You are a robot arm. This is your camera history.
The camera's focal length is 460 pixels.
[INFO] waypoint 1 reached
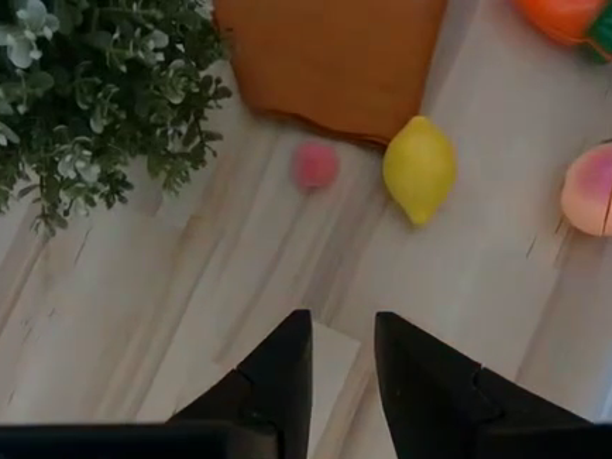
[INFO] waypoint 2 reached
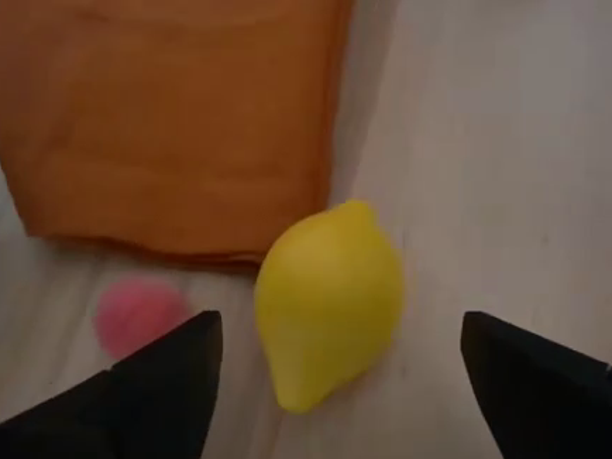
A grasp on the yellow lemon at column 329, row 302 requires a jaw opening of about 0.042m.
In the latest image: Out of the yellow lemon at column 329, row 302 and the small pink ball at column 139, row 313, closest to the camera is the yellow lemon.
